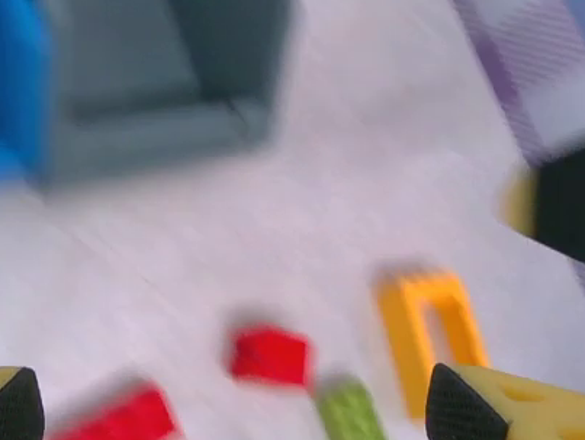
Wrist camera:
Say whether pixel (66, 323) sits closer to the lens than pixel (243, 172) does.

yes

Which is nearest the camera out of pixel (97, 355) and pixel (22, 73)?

pixel (22, 73)

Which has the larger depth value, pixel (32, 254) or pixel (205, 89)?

pixel (205, 89)

